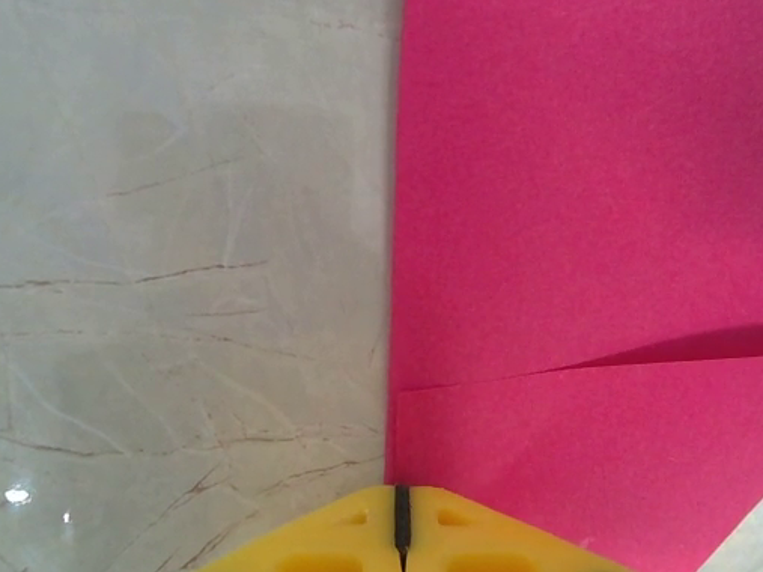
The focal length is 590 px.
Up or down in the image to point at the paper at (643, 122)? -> Up
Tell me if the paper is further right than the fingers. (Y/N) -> Y
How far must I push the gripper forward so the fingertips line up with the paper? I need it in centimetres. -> ~2.7 centimeters
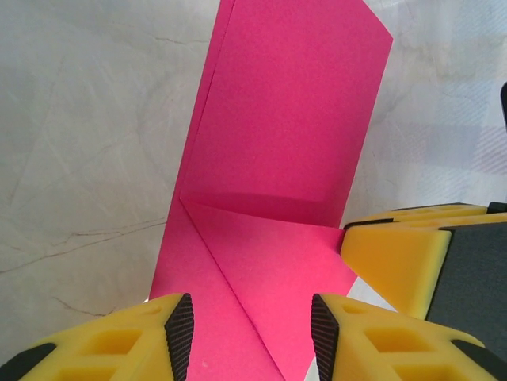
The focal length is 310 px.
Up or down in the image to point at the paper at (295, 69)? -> Up
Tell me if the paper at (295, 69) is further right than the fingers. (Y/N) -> Y
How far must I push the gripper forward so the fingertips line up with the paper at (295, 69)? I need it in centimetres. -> ~6.2 centimeters
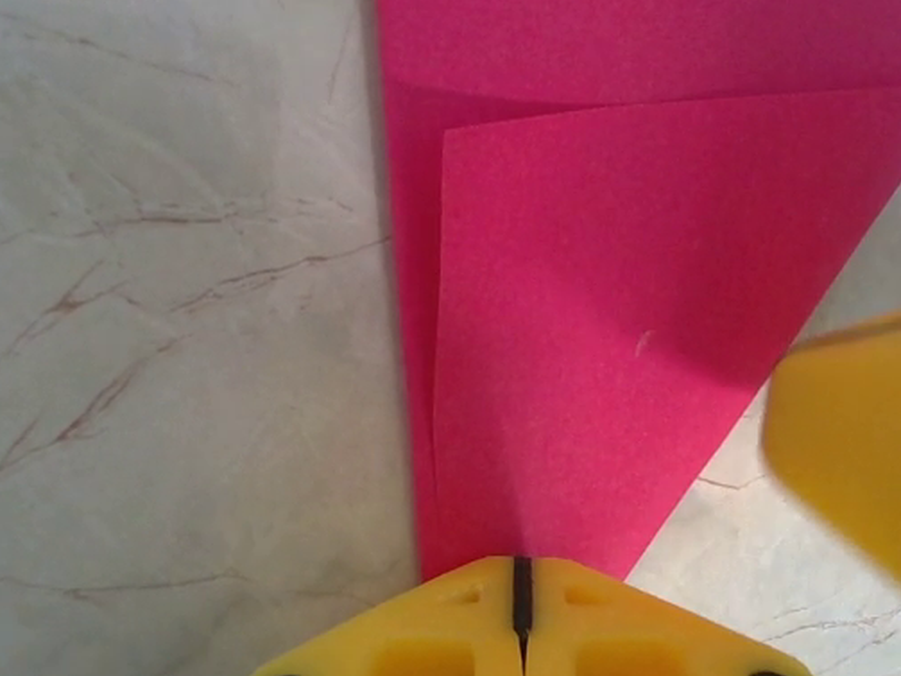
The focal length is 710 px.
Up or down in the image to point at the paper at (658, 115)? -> Up
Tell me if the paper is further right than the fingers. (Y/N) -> Y
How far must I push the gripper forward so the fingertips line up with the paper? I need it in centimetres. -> ~2.1 centimeters
